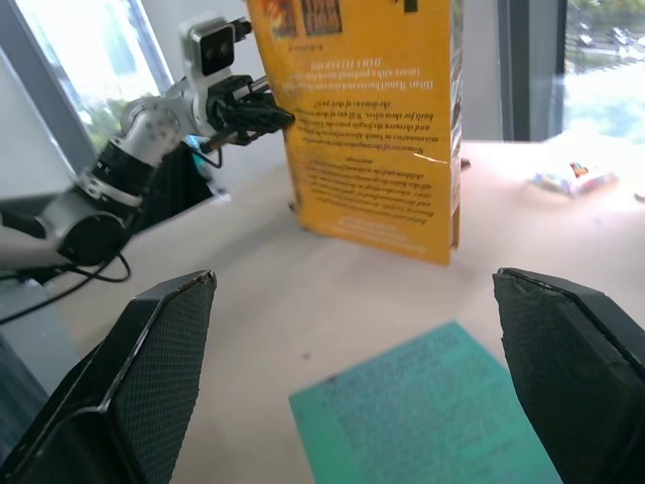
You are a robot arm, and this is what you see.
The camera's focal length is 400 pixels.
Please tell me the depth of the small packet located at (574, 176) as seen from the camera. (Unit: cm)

Estimated at 49.3 centimetres.

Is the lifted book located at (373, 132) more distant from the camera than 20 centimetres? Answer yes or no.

Yes.

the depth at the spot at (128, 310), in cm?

The camera is 7.4 centimetres from the spot at (128, 310).

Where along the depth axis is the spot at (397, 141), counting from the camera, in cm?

The camera is 32.4 centimetres from the spot at (397, 141).

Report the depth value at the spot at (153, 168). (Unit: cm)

44.5 centimetres or so.

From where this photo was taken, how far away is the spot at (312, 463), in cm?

27.4 centimetres or so.

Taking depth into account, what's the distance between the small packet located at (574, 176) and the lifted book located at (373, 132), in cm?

Approximately 32.1 centimetres.

